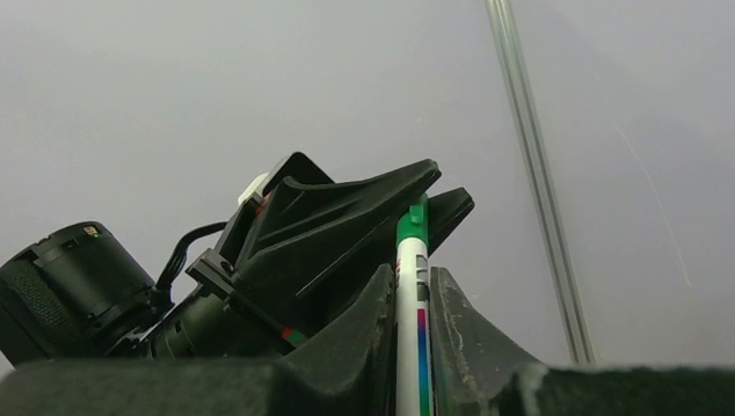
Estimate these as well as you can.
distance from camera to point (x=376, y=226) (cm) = 18.7
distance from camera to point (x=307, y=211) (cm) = 23.6
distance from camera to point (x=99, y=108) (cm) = 68.9
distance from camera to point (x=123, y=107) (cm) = 70.0
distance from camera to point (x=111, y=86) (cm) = 69.7
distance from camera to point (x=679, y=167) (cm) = 68.1
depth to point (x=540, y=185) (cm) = 91.5
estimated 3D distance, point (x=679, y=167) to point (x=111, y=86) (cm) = 79.3
